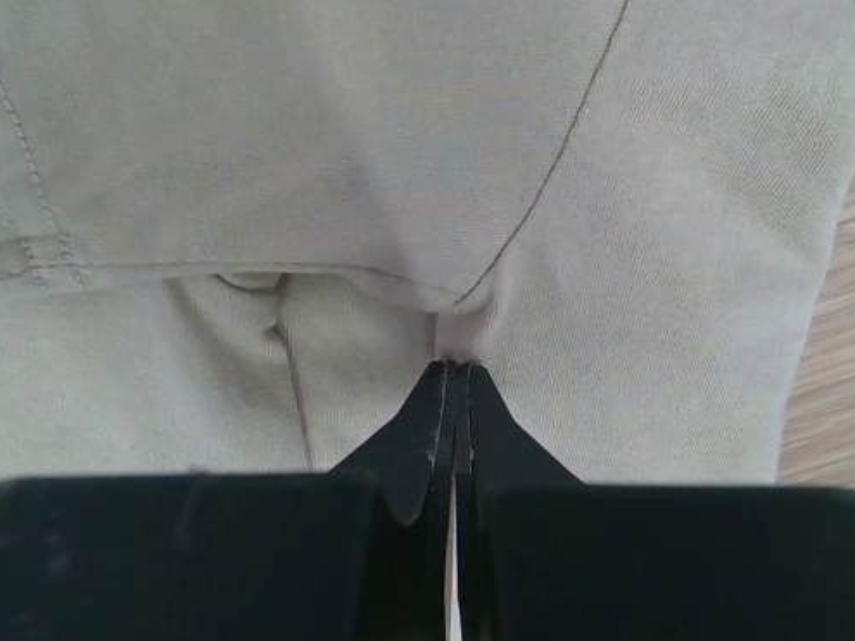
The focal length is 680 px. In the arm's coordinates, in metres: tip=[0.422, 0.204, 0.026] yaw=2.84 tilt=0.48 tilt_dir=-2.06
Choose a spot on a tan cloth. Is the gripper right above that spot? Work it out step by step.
Tan cloth: at (541, 132)
Going straight down, the gripper lands at: (454, 370)
Gap right in the picture ≈ 0.017 m
Gap up in the picture ≈ 0.052 m
Picture right, in the arm's axes = (cos(yaw), sin(yaw)) = (cos(2.84), sin(2.84)) = (-0.955, 0.297)
Picture up, in the arm's axes = (-sin(yaw), cos(yaw)) = (-0.297, -0.955)
Move = gap right * picture right + gap up * picture up = 0.017 * (-0.955, 0.297) + 0.052 * (-0.297, -0.955) = (-0.032, -0.045) m
Target = tip + move = (0.422, 0.204) + (-0.032, -0.045) = (0.390, 0.159) m
Length of the move = sqrt((-0.032)^2 + (-0.045)^2) = 0.055 m
Lined up (within 0.02 m)? 0.055 >= 0.02, so no
